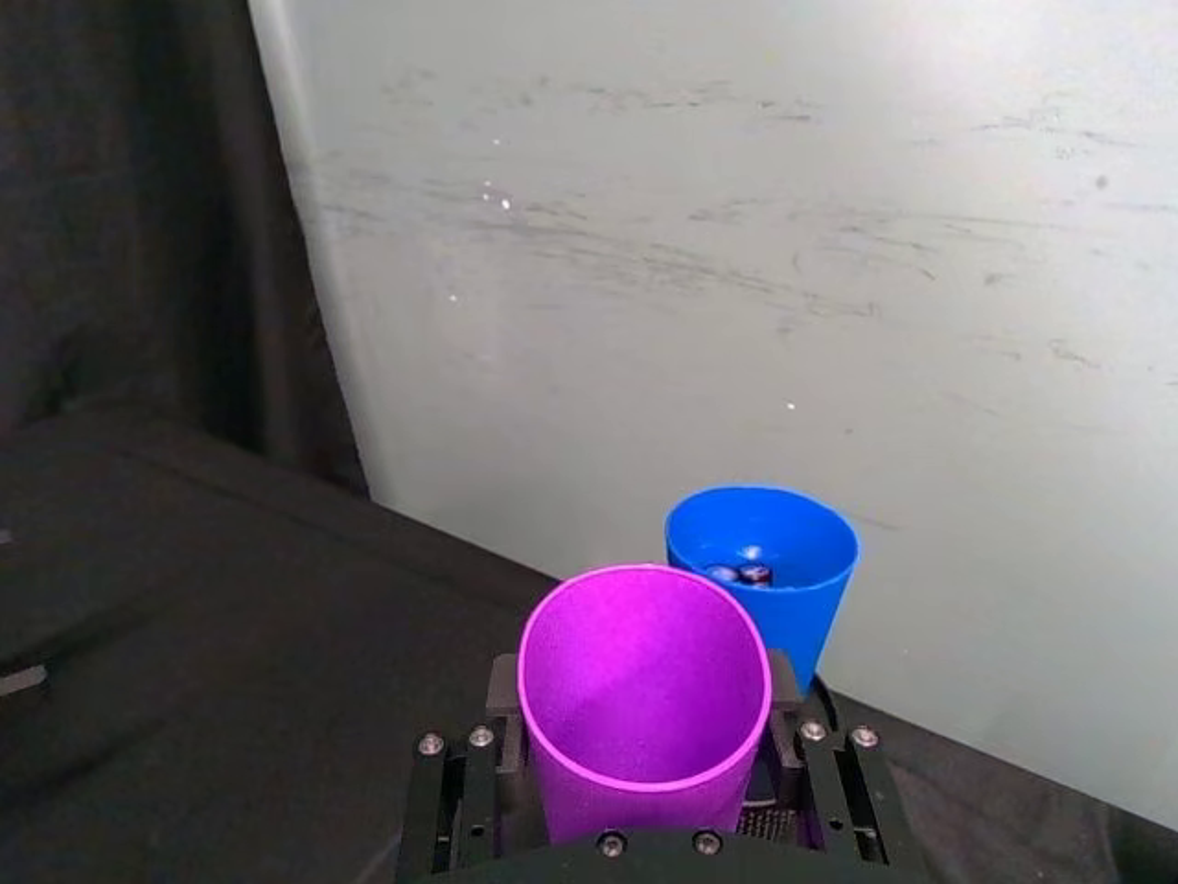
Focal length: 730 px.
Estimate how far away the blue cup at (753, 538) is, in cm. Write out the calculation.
Actual size ~ 6.3 cm
Endpoints: (703, 490), (835, 616)
Size in pixels = sqrt((835 - 703)**2 + (616 - 490)**2) = 182 px
Distance from the camera = focal length * actual size / size in pixels = 730 * 6.3 / 182 = 25.3 cm
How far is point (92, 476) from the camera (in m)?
0.61
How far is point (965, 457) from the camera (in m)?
0.57
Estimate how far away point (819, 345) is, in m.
0.60
